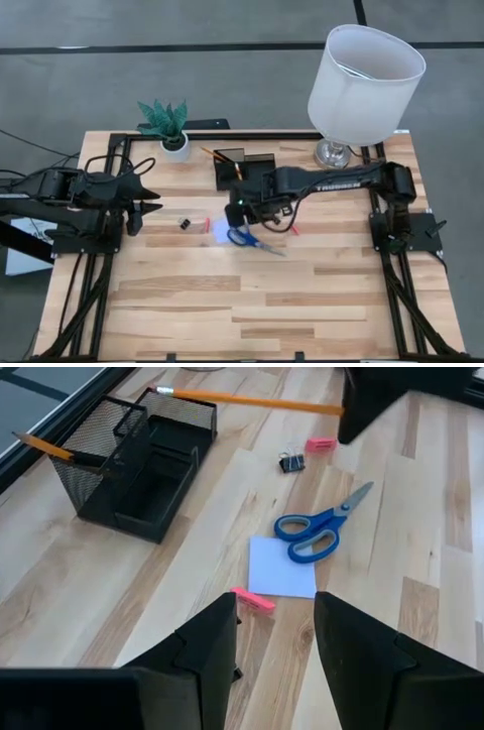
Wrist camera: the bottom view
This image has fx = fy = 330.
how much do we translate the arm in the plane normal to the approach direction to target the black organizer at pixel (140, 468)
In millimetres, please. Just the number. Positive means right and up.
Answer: (-143, +16)
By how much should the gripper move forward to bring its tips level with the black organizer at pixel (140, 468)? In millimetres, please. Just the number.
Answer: 312
